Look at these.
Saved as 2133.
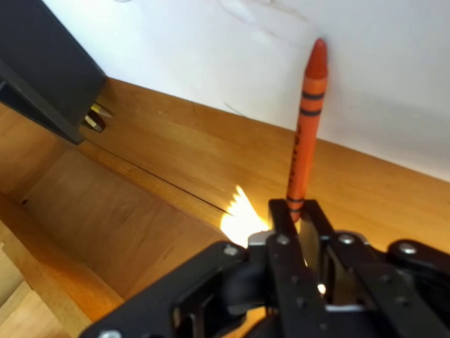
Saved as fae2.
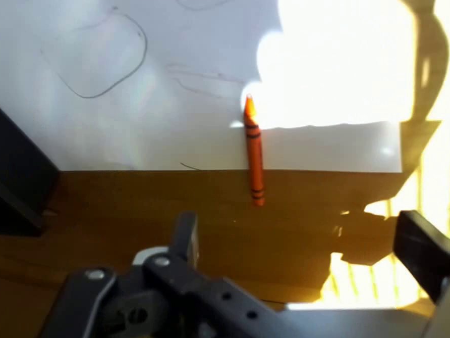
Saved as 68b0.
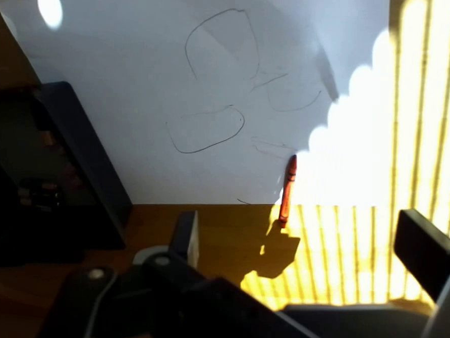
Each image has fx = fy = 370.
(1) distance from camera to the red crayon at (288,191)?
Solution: approx. 0.331 m
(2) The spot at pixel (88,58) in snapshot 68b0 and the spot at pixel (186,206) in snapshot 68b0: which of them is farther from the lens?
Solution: the spot at pixel (186,206) in snapshot 68b0
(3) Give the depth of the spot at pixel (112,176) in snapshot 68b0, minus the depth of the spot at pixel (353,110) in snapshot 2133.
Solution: 0.228 m
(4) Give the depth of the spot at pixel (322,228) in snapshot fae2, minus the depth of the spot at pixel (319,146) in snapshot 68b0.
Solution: -0.051 m
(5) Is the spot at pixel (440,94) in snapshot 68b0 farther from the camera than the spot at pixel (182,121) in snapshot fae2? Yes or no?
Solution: yes
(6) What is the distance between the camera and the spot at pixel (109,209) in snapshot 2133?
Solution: approx. 0.543 m
